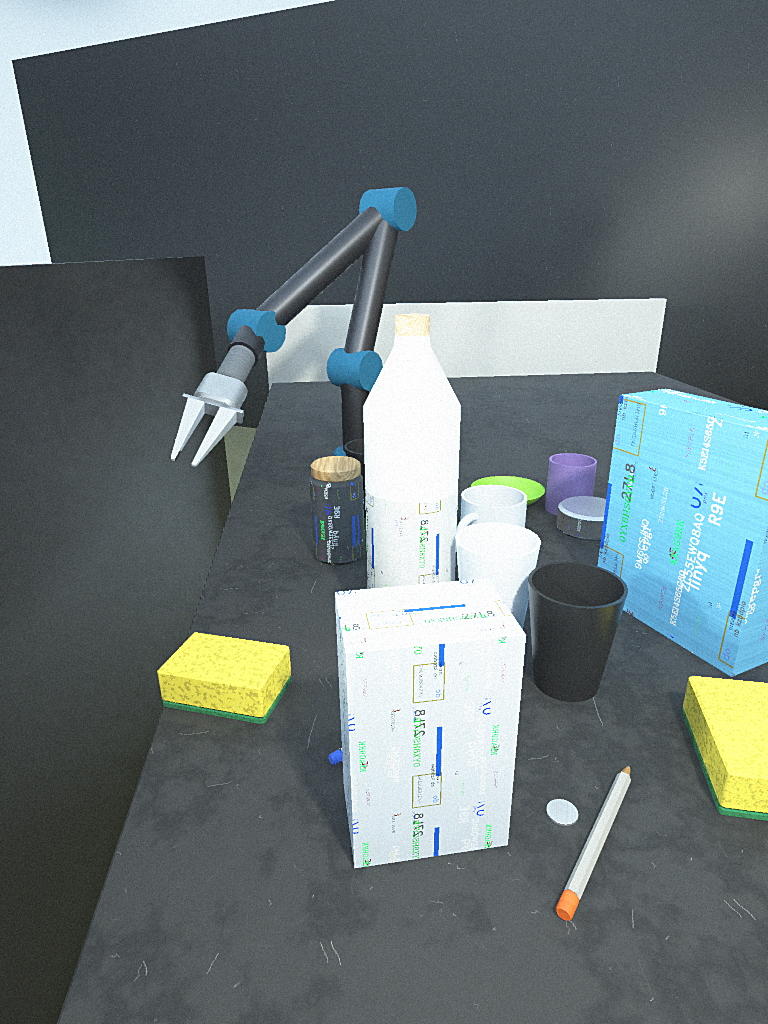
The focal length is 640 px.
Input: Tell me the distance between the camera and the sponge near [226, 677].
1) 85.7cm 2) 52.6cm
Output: 2
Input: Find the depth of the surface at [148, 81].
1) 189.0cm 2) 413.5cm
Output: 2
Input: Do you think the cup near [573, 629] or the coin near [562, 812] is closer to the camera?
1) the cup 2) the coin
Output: 2
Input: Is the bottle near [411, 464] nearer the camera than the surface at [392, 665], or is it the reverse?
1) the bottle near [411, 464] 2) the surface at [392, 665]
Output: 2
